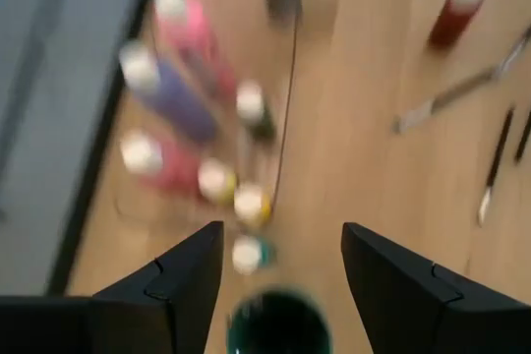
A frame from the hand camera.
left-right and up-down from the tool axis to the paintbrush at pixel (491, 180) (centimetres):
25.5 right, 6.5 down
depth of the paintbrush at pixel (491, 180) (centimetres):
35.1
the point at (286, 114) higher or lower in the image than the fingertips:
higher
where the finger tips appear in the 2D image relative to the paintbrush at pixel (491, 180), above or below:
below
